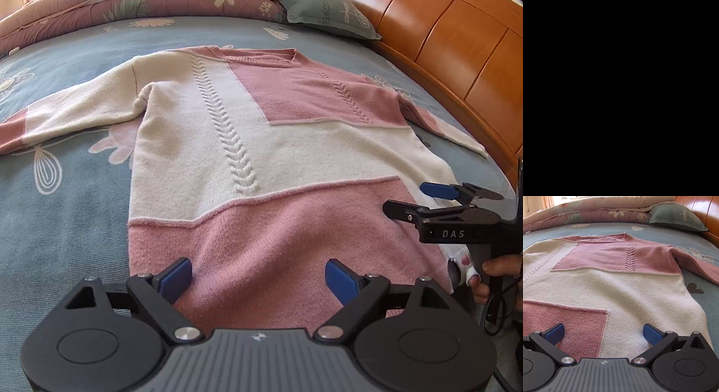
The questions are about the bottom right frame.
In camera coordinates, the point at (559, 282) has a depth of 21.1 centimetres.
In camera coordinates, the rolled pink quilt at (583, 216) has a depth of 79.5 centimetres.
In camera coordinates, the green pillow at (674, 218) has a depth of 65.6 centimetres.
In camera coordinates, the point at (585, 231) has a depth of 54.5 centimetres.
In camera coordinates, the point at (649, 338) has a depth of 12.4 centimetres.
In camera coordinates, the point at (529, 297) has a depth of 17.4 centimetres.
